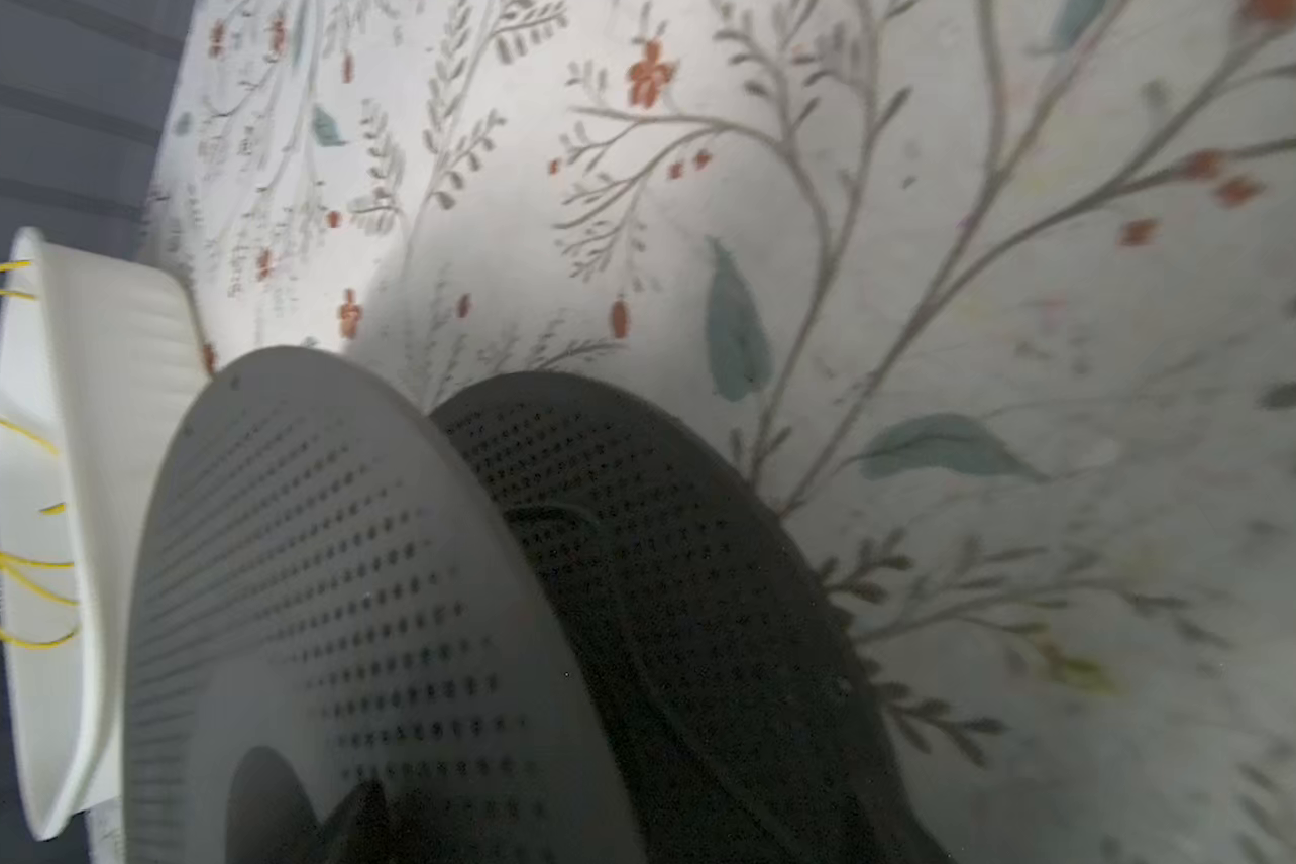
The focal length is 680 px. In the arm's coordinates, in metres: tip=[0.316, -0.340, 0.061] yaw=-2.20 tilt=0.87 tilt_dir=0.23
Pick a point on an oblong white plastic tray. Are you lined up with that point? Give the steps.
Oblong white plastic tray: pixel (100, 351)
Going straight down, the gripper lands at: (610, 824)
Error right in the image ≈ -0.293 m
Error up in the image ≈ 0.095 m
Image right, in the arm's axes = (cos(yaw), sin(yaw)) = (cos(-2.20), sin(-2.20)) = (-0.589, -0.808)
Image up, in the arm's axes = (-sin(yaw), cos(yaw)) = (0.808, -0.589)
Move = error right * image right + error up * image up = -0.293 * (-0.589, -0.808) + 0.095 * (0.808, -0.589) = (0.249, 0.181) m
Target = tip + move = (0.316, -0.340) + (0.249, 0.181) = (0.565, -0.159) m
Distance to move = sqrt(0.249^2 + 0.181^2) = 0.308 m
Lined up (within 0.02 m)? 0.308 >= 0.02, so no
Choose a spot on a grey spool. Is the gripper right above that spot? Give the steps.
Grey spool: pixel (348, 642)
Going straight down, the gripper lands at: (610, 824)
Error right in the image ≈ -0.040 m
Error up in the image ≈ 0.021 m
Image right, in the arm's axes = (cos(yaw), sin(yaw)) = (cos(-2.20), sin(-2.20)) = (-0.589, -0.808)
Image up, in the arm's axes = (-sin(yaw), cos(yaw)) = (0.808, -0.589)
Move = error right * image right + error up * image up = -0.040 * (-0.589, -0.808) + 0.021 * (0.808, -0.589) = (0.041, 0.020) m
Target = tip + move = (0.316, -0.340) + (0.041, 0.020) = (0.357, -0.320) m
Distance to move = sqrt(0.041^2 + 0.020^2) = 0.046 m
Lined up (within 0.02 m)? 0.046 >= 0.02, so no
